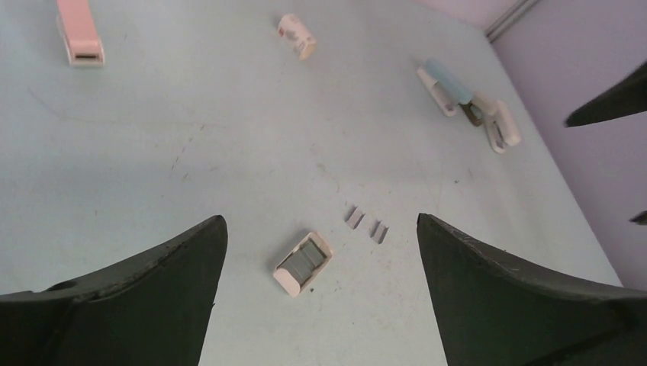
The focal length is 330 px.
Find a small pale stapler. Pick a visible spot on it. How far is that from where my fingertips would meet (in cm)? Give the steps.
Where the fingertips would meet: pixel (321, 223), depth ≈ 14.9 cm
Small pale stapler: pixel (486, 112), depth ≈ 59.4 cm
Ahead = object depth - fingertip depth = 59.4 - 14.9 = 44.5 cm
Right of the fingertips ≈ 29.6 cm
Down from the fingertips ≈ -14.9 cm
Total distance = √(ahead² + right² + down²) = √(44.5² + 29.6² + (-14.9)²) = 55.5 cm
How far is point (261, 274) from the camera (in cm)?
29.9
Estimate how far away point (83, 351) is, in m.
0.062
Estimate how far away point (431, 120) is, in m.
0.549
